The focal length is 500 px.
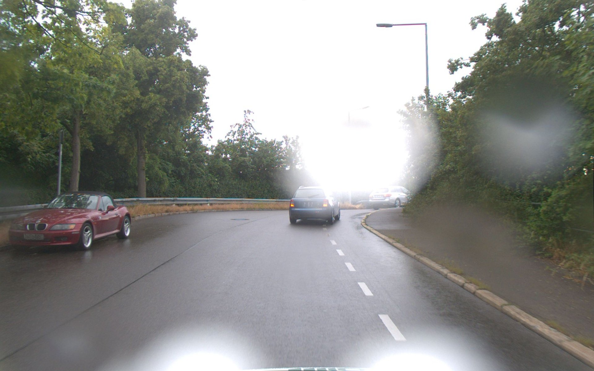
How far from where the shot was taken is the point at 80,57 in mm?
13351

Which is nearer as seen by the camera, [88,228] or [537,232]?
[537,232]

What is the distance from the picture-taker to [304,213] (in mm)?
18737

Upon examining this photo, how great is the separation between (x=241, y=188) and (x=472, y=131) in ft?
87.0

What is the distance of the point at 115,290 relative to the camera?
726 cm

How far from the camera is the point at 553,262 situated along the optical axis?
937 cm

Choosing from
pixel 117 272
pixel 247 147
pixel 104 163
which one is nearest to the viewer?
pixel 117 272

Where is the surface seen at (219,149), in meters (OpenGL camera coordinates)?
(-5.98, 2.28, -36.06)

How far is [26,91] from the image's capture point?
1471 cm

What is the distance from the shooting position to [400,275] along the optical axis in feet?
27.7

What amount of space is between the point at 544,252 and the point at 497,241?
6.23 feet

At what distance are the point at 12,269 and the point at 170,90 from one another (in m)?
14.0

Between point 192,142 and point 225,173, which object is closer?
point 192,142

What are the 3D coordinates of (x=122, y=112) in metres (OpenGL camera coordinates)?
(-6.68, 2.50, -18.59)

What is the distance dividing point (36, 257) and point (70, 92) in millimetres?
5618

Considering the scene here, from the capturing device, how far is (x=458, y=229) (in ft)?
49.4

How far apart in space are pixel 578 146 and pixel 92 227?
1027cm

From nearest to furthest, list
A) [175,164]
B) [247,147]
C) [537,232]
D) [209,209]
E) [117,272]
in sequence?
[117,272] < [537,232] < [209,209] < [175,164] < [247,147]

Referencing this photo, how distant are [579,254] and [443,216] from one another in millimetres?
8805

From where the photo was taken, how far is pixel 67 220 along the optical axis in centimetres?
1122

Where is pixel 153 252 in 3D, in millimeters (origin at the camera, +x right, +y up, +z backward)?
(-3337, -1504, -11253)

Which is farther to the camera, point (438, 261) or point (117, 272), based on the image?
point (438, 261)

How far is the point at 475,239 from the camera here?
13.1 metres
